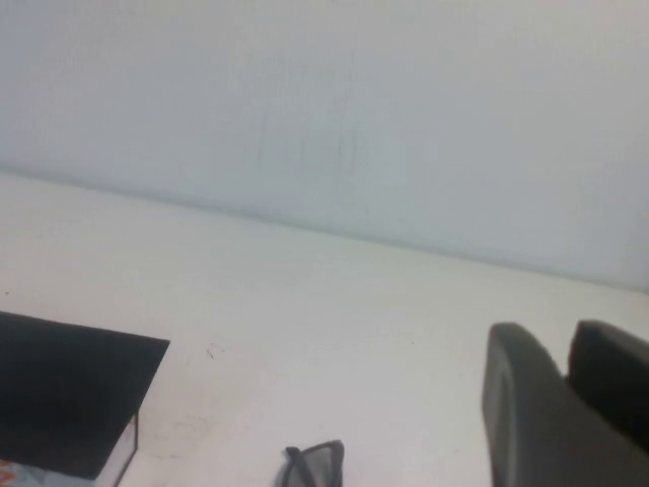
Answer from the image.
1. I'd like the distance from the camera to the pale wall at pixel (325, 101).
72.7 cm
2. please estimate depth for the point at pixel (71, 407)
41.8 cm
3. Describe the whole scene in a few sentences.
A pale, mostly empty surface meets a plain light wall behind it. A flat black panel on top of something lighter sits at the left, and a small dark and grey object is partly visible at the bottom. Blurry dark gripper fingers show at the lower right.
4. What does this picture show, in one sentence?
It shows a robot gripper's view of a light surface against a plain wall, with a few dark objects near the edges.
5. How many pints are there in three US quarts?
There are 6 pints in three US quarts.
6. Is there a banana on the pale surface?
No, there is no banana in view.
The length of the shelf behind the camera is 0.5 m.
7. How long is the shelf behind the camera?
The shelf is 0.5 m long.
